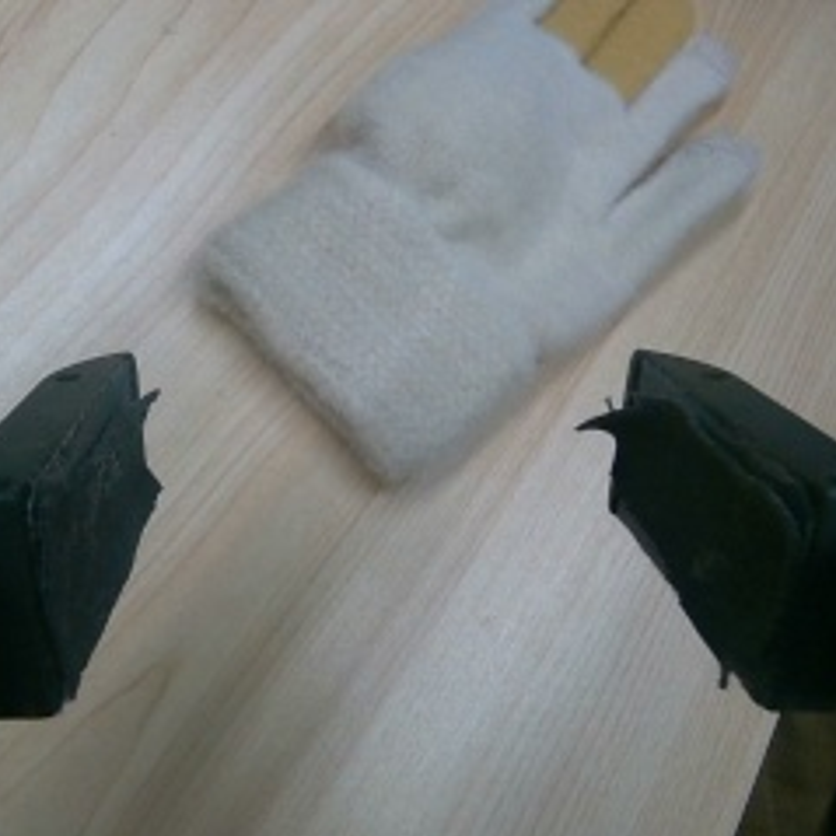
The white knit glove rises three centimetres from the table.
